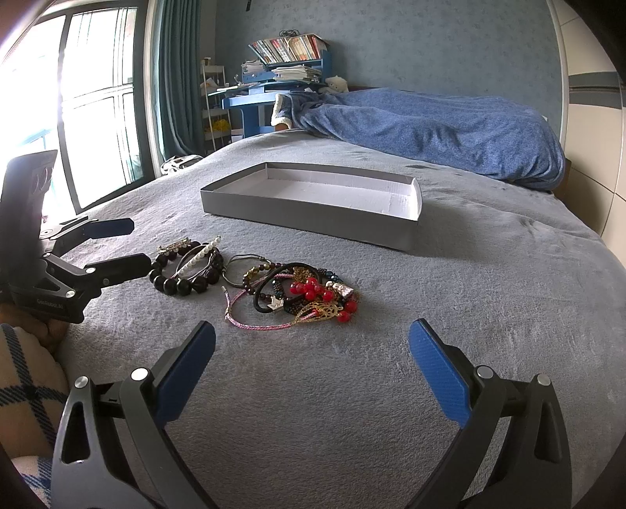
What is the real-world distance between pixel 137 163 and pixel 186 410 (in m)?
2.343

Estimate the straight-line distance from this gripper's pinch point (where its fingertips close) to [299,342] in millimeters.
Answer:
31

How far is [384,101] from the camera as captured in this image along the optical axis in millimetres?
1023

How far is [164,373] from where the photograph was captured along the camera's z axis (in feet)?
0.209

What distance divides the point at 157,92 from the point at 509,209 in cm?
231.1

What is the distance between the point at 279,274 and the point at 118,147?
2244 mm

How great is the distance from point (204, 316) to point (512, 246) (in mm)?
390

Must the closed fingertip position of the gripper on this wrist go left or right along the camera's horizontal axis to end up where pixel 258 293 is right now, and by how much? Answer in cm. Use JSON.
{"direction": "left", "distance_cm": 4.0}

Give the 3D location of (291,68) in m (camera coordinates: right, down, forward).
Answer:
(-0.107, -1.112, 1.105)

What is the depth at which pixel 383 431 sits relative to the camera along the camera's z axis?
0.098 meters

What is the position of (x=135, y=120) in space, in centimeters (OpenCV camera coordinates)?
(-151.8, -118.3, 142.8)

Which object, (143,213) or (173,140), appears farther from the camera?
(173,140)

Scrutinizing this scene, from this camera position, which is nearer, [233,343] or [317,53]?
[233,343]

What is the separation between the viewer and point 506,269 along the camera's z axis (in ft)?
0.703

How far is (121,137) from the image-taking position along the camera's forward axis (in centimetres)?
140.3

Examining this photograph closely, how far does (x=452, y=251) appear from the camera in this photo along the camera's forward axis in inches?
9.76

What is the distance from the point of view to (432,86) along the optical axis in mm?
1238

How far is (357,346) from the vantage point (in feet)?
0.486

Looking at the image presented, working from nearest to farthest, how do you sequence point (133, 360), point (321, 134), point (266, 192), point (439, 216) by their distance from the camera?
1. point (133, 360)
2. point (439, 216)
3. point (266, 192)
4. point (321, 134)

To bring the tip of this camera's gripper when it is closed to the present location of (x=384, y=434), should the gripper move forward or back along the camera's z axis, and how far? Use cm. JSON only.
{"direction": "back", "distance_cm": 3.3}

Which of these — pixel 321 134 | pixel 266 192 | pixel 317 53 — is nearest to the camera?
pixel 266 192

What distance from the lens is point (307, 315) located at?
0.164 metres

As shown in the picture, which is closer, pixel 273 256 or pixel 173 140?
pixel 273 256

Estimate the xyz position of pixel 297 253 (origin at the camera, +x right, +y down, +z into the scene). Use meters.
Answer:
(-0.012, -0.003, 0.244)

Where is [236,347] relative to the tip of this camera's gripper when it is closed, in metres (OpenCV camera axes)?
(-0.050, 0.023, 0.017)

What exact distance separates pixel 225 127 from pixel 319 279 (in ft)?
7.824

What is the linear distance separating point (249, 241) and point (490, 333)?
0.256 m
